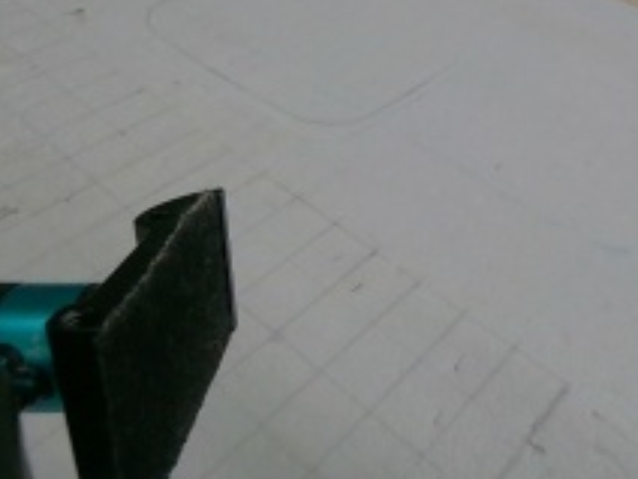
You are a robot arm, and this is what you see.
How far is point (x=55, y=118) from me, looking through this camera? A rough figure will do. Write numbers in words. Eleven inches
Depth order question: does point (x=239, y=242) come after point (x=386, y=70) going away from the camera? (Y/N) N
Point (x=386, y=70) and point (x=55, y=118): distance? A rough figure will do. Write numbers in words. Six inches
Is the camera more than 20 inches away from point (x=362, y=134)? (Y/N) N
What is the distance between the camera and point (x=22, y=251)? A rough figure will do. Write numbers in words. Nine inches
